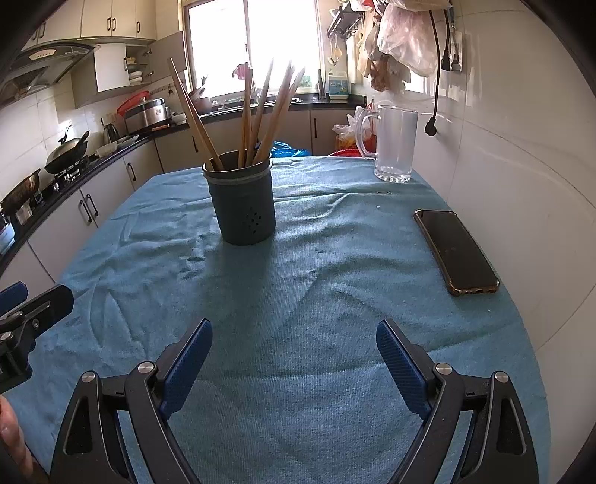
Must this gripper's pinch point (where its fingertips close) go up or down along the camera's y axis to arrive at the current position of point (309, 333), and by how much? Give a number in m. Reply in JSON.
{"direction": "down", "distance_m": 0.029}

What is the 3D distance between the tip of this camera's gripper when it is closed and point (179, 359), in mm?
71

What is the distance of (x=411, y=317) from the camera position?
189mm

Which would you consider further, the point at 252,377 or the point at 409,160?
the point at 409,160

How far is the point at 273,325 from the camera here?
196 mm

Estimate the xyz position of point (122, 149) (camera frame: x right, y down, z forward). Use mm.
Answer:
(-1047, -662, 988)

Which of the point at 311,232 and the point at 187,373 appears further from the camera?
the point at 311,232

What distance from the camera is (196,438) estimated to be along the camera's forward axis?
118 millimetres

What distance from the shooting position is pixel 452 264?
222mm

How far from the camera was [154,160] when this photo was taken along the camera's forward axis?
4.228 ft

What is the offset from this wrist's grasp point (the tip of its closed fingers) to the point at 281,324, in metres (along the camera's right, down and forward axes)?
(-0.012, 0.023, 0.067)

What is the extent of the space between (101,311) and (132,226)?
200mm

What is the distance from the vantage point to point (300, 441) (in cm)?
12.0

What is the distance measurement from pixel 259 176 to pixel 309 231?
0.330 feet

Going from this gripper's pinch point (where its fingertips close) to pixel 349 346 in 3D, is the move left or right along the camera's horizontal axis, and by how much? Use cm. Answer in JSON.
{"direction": "right", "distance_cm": 4.5}

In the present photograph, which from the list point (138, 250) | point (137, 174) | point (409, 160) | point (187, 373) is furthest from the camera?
point (137, 174)

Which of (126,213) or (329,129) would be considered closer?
(126,213)

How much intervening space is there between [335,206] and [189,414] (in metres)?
0.319

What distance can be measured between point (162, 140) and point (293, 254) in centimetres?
156.2

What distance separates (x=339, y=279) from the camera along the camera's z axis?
232mm

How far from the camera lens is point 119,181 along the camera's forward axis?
975 millimetres

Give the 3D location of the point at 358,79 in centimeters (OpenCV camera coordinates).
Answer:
(41.3, -113.7, 109.2)

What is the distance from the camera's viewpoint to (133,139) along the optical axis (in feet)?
3.504

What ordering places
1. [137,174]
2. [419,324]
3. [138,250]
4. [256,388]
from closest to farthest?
[256,388] < [419,324] < [138,250] < [137,174]

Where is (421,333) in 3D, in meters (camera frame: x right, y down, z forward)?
(0.115, 0.069, 0.175)

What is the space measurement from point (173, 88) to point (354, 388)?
7.492 ft

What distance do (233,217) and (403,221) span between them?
0.233m
